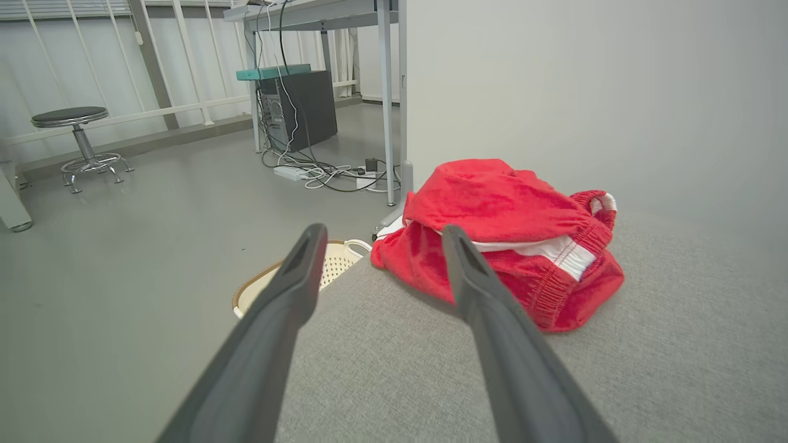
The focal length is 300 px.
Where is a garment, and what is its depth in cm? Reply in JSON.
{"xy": [505, 234], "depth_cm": 22.0}
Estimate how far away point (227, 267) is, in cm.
100.3
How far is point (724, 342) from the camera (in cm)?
21.8
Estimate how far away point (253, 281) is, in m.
0.661
